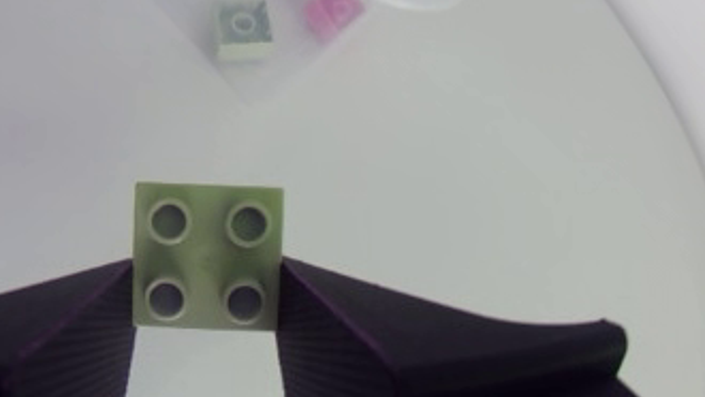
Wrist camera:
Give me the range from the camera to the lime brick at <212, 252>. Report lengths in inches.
approximately 3.8 in
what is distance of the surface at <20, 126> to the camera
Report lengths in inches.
approximately 8.5 in
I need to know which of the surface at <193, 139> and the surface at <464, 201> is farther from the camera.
the surface at <464, 201>
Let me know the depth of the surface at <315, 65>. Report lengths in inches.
approximately 11.6 in
